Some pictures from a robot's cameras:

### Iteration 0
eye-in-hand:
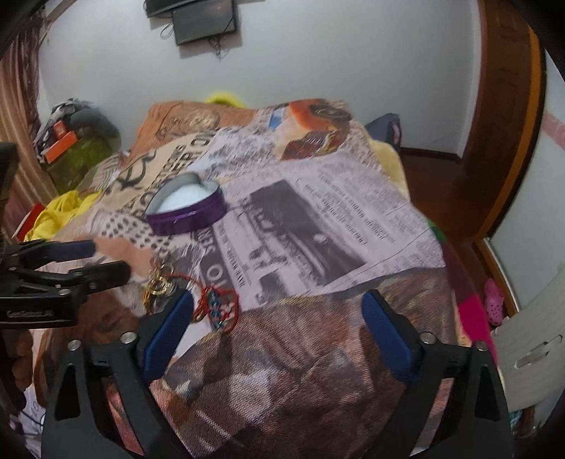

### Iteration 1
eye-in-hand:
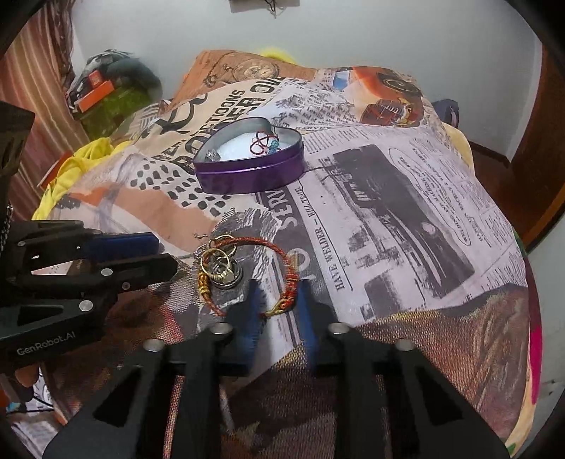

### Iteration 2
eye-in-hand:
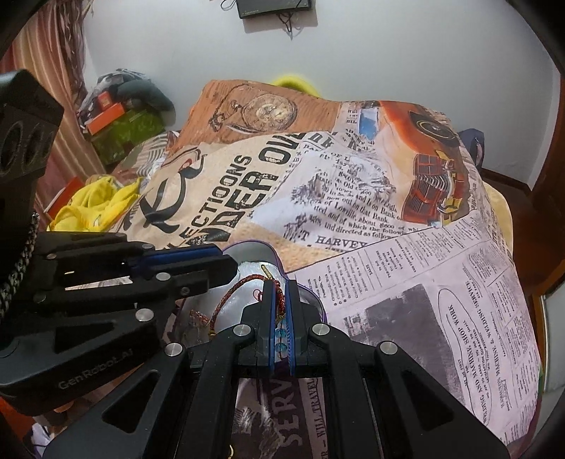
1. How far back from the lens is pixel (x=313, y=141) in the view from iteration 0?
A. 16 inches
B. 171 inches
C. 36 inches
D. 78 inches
A. 16 inches
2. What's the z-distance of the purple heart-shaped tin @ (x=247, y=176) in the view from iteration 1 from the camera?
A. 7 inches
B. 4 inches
A. 7 inches

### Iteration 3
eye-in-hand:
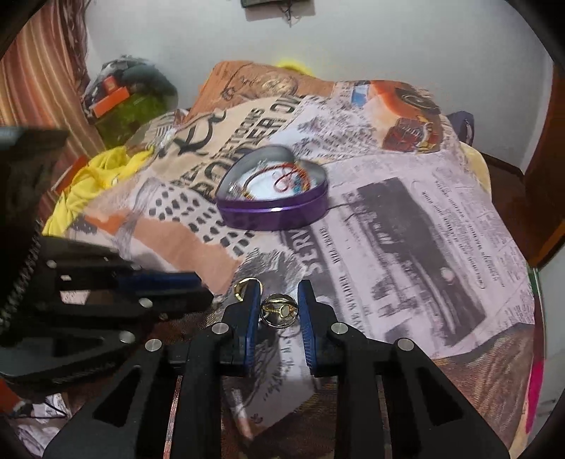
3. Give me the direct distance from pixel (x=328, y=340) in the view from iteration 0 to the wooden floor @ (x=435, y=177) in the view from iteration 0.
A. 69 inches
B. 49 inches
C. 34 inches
A. 69 inches
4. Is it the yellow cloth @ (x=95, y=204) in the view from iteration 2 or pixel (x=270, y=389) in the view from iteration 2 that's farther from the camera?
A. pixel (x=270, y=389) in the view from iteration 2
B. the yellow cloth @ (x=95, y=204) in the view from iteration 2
B. the yellow cloth @ (x=95, y=204) in the view from iteration 2
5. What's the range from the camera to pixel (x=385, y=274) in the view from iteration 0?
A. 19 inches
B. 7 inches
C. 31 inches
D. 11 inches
B. 7 inches
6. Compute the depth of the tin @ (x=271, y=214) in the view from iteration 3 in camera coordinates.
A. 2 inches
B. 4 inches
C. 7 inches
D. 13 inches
C. 7 inches
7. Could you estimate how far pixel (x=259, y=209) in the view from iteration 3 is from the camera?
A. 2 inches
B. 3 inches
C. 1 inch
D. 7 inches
D. 7 inches
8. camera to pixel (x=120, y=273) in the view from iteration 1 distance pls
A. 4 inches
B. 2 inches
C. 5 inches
A. 4 inches
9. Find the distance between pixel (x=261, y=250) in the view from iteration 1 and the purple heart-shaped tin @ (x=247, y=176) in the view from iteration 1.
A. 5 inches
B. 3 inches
B. 3 inches
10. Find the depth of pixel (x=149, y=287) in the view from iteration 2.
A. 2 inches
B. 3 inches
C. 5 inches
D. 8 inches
B. 3 inches
